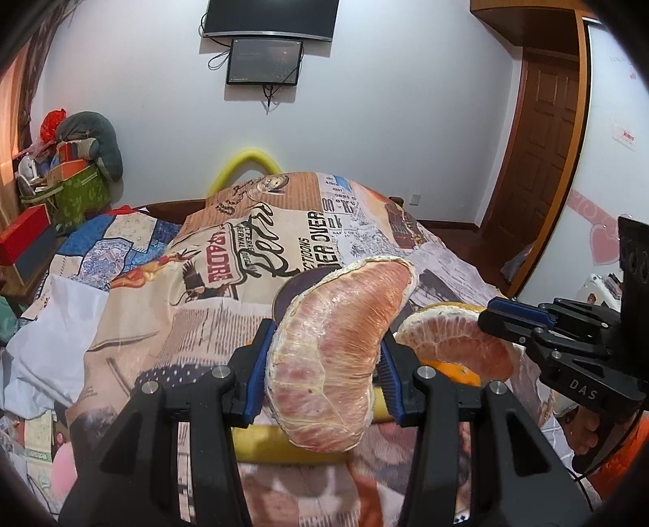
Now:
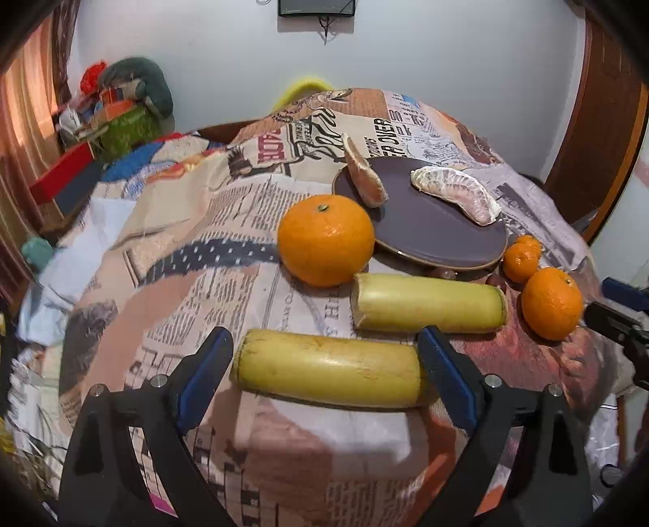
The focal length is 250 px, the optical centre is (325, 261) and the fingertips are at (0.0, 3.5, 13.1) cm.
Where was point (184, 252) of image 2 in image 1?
[166, 373]
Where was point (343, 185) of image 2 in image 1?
[281, 302]
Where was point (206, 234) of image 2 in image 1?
[180, 358]
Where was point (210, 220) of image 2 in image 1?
[180, 344]
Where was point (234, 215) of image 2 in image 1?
[199, 340]
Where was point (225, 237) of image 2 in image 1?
[196, 363]
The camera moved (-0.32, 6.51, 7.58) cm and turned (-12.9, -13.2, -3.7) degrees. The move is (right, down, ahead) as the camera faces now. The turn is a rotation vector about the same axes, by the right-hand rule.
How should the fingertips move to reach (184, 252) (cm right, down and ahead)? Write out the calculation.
Match in image 1: (166, 373)
Lens distortion: too large to triangulate
Estimated depth ~ 18.8 cm
Right of the camera ~ -12.0 cm
Down from the camera ~ -0.8 cm
Offset = (right, down, depth) - fingertips = (-12.0, -0.8, 18.8) - (0.0, 3.5, 13.1) = (-12.0, -4.3, 5.7) cm
Between the fingers? no
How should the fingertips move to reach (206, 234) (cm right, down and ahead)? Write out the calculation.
Match in image 1: (180, 358)
Lens distortion: too large to triangulate
Estimated depth ~ 19.8 cm
Right of the camera ~ -10.3 cm
Down from the camera ~ -2.4 cm
Offset = (right, down, depth) - fingertips = (-10.3, -2.4, 19.8) - (0.0, 3.5, 13.1) = (-10.3, -5.9, 6.7) cm
Between the fingers? no
